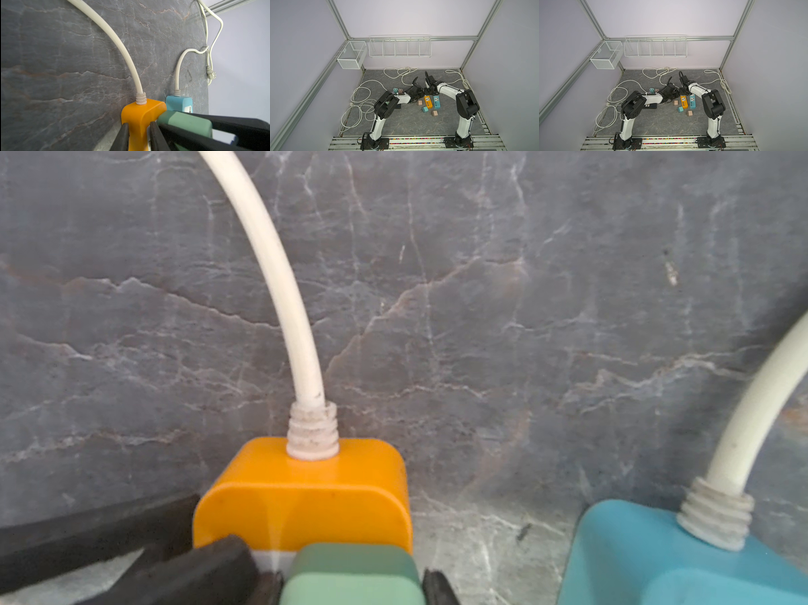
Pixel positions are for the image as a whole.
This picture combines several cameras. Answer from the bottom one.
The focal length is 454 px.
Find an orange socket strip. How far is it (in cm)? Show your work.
Pixel: (303, 492)
Edges: (204, 495), (408, 495)
Span in the image = 408 - 204 = 204 px
Physical span ~ 4.5 cm
Depth = focal length * physical span / span in the image = 454 * 4.5 / 204 = 10.0 cm
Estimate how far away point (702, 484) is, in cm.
11.0
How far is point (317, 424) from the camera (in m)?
0.112
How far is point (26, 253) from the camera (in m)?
0.133
